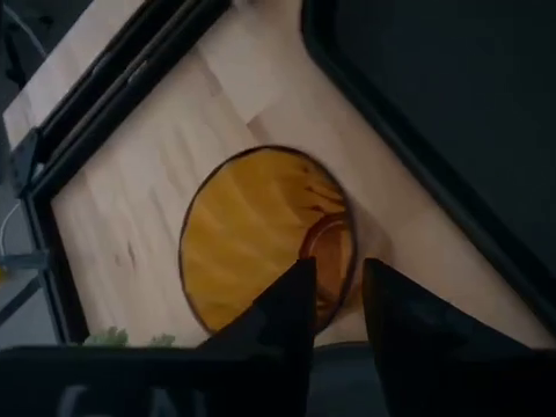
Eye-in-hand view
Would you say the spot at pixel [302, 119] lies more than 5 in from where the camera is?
Yes.
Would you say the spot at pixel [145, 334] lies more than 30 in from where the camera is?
No.
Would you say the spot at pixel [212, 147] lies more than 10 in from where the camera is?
Yes.
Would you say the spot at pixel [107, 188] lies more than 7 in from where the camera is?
Yes.
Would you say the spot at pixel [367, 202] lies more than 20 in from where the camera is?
No.
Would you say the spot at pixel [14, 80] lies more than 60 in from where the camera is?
Yes.
